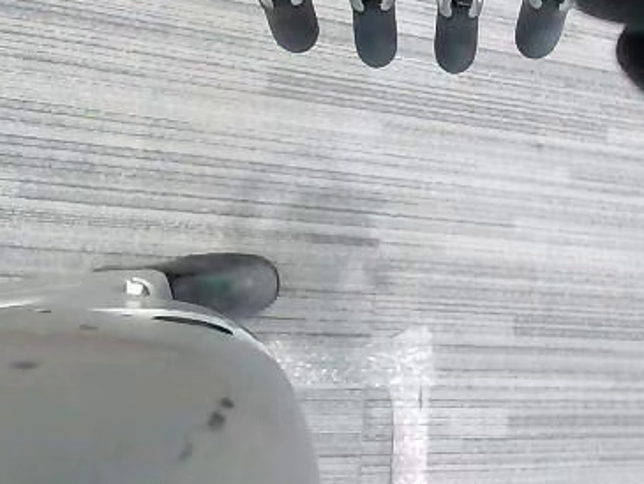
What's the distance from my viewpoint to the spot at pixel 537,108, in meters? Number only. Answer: 0.612
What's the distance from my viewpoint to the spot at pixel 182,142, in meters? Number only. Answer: 0.591
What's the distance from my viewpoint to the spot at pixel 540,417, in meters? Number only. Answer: 0.627
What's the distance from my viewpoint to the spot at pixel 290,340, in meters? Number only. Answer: 0.608
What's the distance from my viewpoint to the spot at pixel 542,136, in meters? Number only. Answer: 0.614
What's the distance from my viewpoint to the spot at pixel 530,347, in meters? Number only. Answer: 0.623
